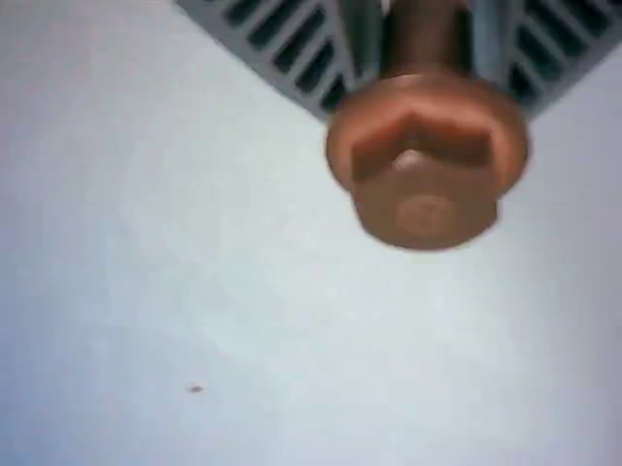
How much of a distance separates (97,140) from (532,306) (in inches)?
9.09

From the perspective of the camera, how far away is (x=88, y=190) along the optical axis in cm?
23.4

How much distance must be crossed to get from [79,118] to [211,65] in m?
0.075

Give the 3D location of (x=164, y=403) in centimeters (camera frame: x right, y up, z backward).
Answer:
(-8.4, -10.9, -27.5)

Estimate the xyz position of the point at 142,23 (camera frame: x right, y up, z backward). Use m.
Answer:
(-0.072, 0.093, -0.202)

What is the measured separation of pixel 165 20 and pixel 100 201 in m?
0.098

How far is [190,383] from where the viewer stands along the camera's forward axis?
0.267 m

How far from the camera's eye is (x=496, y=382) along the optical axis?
235 mm

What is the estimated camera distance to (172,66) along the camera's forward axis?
20.6 cm

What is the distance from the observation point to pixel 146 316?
0.839 feet

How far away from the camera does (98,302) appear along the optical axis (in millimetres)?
258

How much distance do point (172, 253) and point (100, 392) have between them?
4.50 inches

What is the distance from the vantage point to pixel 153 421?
11.09 inches

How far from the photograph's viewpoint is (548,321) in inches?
8.59

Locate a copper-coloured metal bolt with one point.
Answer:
[427,165]
